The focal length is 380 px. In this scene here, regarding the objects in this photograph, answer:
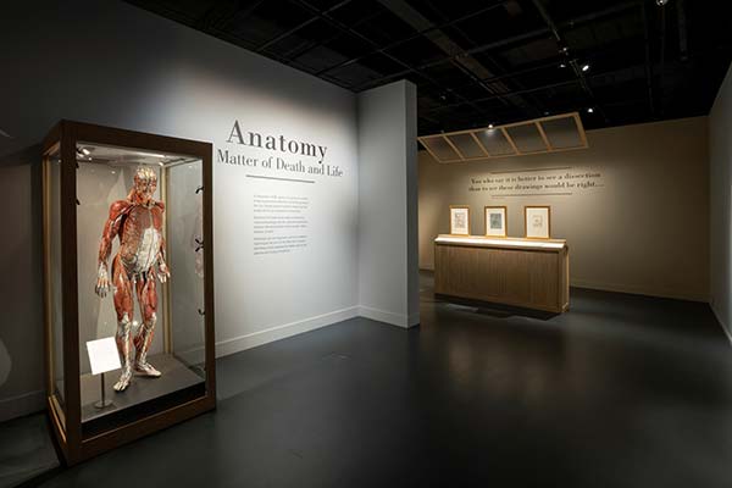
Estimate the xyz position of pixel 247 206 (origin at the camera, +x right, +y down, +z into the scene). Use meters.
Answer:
(-1.34, -0.42, 4.31)

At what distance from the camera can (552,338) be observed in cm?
482

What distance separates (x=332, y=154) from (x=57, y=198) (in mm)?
3352

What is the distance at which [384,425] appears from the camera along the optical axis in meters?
2.78

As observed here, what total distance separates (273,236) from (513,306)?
4186 millimetres

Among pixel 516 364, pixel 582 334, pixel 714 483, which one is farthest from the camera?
pixel 582 334

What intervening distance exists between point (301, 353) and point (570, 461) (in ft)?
9.02

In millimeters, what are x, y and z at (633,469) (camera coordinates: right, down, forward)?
(1588, 1334, 2264)

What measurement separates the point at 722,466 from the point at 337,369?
9.43 ft

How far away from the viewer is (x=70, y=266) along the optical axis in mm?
2326

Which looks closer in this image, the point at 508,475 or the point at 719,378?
the point at 508,475

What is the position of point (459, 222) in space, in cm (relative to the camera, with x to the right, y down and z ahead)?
(186, -43, 762)

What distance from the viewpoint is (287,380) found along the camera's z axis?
3.56 m

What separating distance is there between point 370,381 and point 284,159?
2798mm

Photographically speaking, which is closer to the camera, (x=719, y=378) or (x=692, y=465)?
(x=692, y=465)

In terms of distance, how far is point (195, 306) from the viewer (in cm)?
308

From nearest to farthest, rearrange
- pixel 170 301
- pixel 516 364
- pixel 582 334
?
pixel 170 301 < pixel 516 364 < pixel 582 334

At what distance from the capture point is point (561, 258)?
5996 millimetres

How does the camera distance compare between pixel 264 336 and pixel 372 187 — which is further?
pixel 372 187

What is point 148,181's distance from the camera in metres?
2.88

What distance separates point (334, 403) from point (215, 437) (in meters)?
0.92

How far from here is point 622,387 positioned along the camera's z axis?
134 inches

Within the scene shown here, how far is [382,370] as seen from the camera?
12.5 ft
